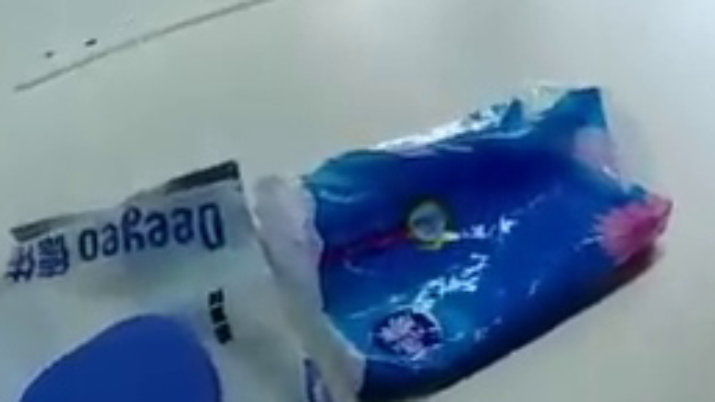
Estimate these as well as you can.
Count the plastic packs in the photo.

Two packs.

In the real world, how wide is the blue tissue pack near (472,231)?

roughly 0.078 m

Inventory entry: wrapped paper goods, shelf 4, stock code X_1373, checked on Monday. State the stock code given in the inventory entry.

The stock code is X_1373.

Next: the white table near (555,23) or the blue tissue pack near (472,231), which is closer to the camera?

Looks like the blue tissue pack.

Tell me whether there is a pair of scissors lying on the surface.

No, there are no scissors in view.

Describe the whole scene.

Two soft plastic packs lie on a pale, plain surface. The one on the left is mostly white with upside-down lettering and a large blue shape, and the one on the right is shiny blue with a pink flower-like design at one end. A thin line and a couple of small dark marks show on the surface at the upper left.

